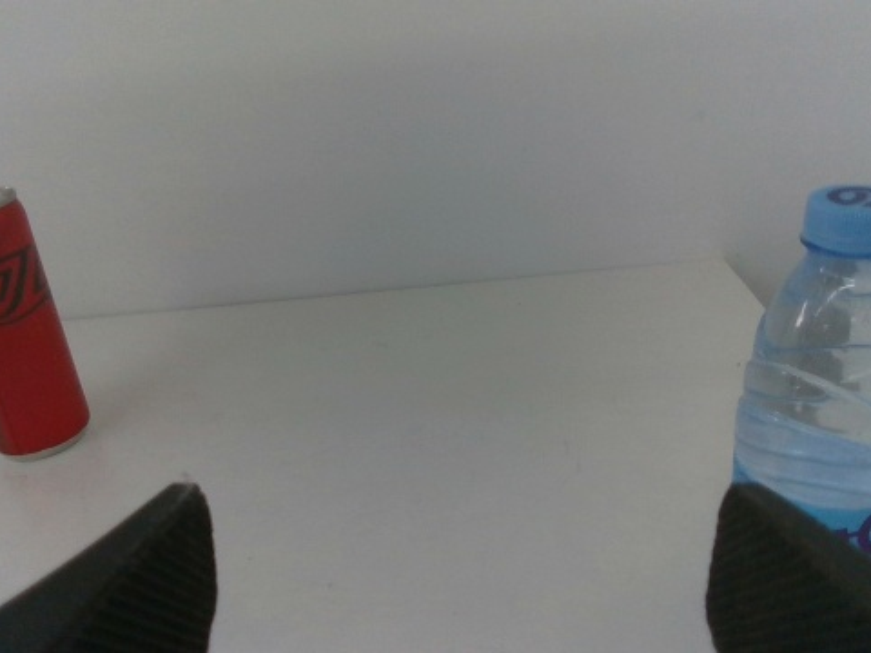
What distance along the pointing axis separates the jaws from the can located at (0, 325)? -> 30.7 centimetres along the approach axis.
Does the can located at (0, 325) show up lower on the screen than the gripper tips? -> No.
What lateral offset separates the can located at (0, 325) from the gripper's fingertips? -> It's 22.8 centimetres left.
